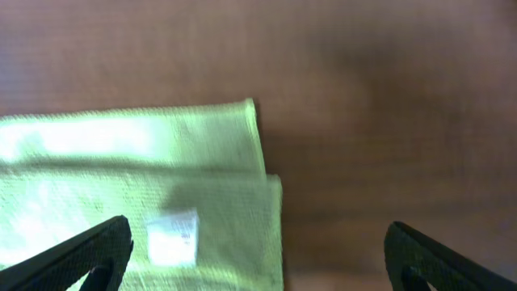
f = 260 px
**Question:** Toward which side of the image, left or right, must the small white tag move to be horizontally centred?
**Answer:** Right

**Question:** Is the small white tag less than 4 cm in width?
**Answer:** Yes

**Question:** The location of the stacked cloth layers near (122,162): how do I move the small white tag near (171,237) there, using the camera's left/right, up/down and forward/back?
**Answer:** 3.2 cm left / 3.7 cm up / 1.3 cm forward

